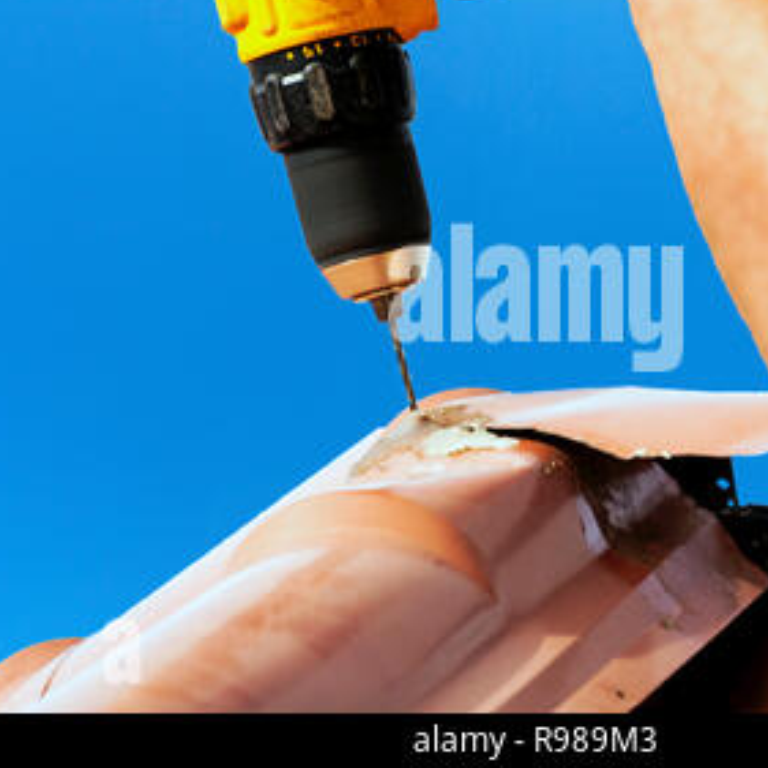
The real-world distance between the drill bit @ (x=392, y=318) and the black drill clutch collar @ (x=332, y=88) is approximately 8.8 centimetres.
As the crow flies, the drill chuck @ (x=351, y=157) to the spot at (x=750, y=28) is 28.2 centimetres.
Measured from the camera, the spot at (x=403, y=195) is 69.0 centimetres away.
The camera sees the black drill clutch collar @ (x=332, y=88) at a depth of 67.3 centimetres.
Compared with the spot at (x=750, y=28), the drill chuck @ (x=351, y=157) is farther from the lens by 25.7 centimetres.
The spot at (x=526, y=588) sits 50.3 centimetres from the camera.
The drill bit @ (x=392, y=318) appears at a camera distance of 70.3 centimetres.
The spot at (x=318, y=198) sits 68.6 centimetres from the camera.
